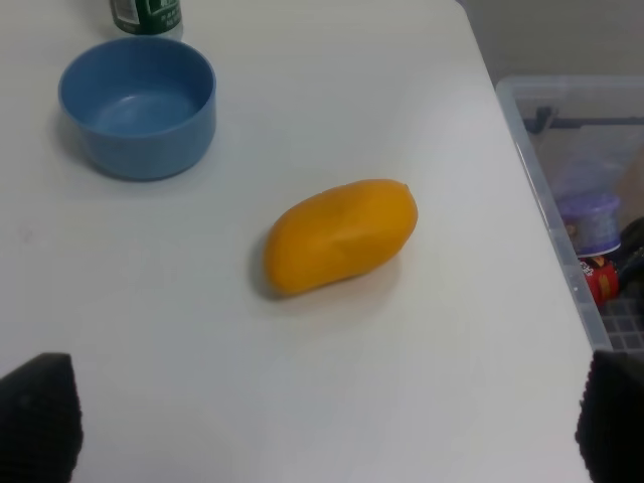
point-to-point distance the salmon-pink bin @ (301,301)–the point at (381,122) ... Not in the image
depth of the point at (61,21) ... 59 cm
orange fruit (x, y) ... (340,234)
